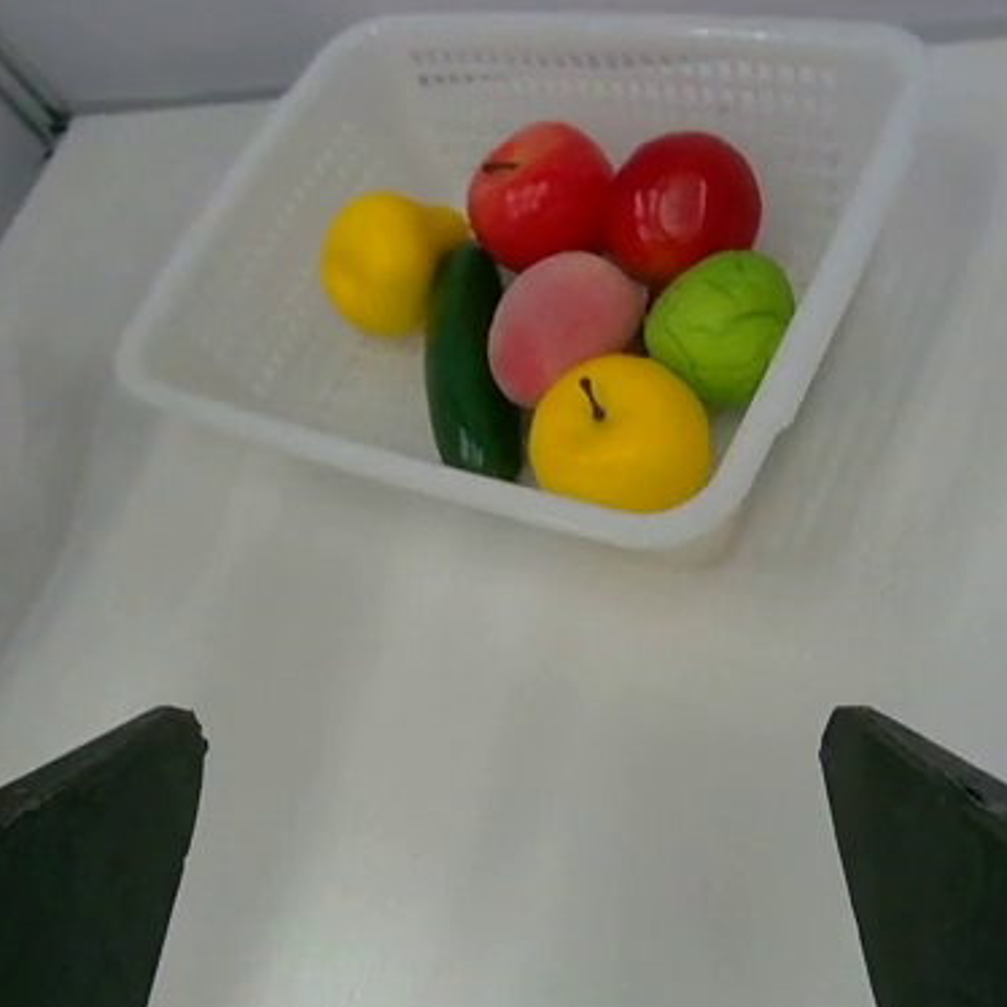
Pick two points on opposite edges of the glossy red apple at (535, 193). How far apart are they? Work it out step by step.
Actual size ≈ 7.6 cm
Endpoints: (470, 213), (612, 172)
Apparent size = √((612 - 470)² + (213 - 172)²) = 148 px
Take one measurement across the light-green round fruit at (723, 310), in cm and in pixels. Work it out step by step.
Actual size ≈ 6.7 cm
Endpoints: (687, 383), (753, 251)
Apparent size = √((753 - 687)² + (383 - 251)²) = 148 px
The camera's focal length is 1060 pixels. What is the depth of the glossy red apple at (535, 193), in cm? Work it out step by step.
Distance = focal length · actual size / apparent size = 1060 · 7.6 / 148 = 54.4 cm
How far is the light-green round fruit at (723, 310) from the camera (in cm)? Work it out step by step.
Distance = focal length · actual size / apparent size = 1060 · 6.7 / 148 = 48.0 cm
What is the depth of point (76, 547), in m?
0.64
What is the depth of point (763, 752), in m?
0.43
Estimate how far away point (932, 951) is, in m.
0.11
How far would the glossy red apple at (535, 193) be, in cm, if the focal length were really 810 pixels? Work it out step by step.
Distance = focal length · actual size / apparent size = 810 · 7.6 / 148 = 41.6 cm
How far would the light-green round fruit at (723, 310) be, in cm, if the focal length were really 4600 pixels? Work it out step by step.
Distance = focal length · actual size / apparent size = 4600 · 6.7 / 148 = 208.2 cm
